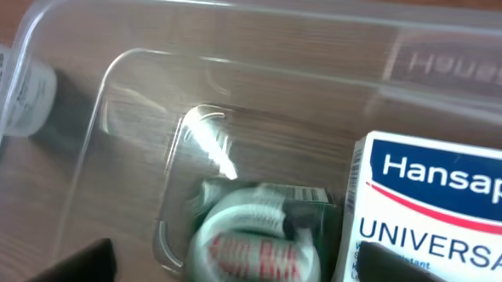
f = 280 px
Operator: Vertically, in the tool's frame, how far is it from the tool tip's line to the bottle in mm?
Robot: up: 18 mm
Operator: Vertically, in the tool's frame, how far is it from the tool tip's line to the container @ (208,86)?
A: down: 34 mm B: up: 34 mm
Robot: B
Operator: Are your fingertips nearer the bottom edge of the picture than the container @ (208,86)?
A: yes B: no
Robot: A
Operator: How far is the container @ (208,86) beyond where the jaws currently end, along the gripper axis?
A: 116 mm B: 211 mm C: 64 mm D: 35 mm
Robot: A
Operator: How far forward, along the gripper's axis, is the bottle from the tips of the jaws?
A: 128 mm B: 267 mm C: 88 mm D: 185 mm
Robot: A
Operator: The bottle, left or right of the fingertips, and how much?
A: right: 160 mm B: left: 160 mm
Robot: B
